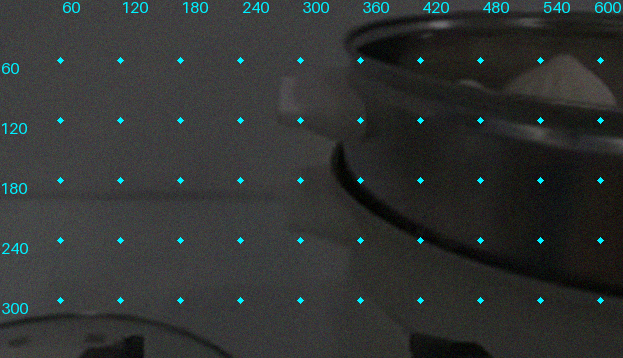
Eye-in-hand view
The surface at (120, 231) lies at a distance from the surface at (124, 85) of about 15 cm.
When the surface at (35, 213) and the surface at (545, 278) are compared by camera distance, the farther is the surface at (35, 213).
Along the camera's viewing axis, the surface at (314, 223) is 37 cm out.
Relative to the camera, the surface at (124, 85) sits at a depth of 67 cm.
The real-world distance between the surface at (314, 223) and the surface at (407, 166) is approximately 8 cm.
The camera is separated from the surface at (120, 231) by 64 cm.
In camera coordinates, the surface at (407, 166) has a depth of 32 cm.
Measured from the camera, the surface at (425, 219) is 31 cm away.
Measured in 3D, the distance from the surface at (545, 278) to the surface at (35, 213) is 54 cm.
